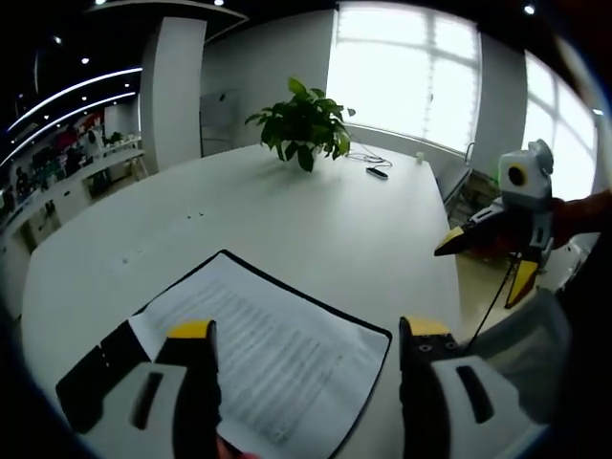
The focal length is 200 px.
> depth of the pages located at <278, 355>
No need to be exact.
Its depth is about 20 cm.
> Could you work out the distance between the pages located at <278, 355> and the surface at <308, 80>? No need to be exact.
My estimate is 263 cm.
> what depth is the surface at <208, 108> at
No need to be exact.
259 cm.
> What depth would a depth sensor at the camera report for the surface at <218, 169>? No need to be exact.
The depth is 77 cm.
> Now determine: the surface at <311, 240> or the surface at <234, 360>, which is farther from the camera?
The surface at <311, 240> is more distant.
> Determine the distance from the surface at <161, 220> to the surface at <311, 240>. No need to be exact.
Around 39 cm.
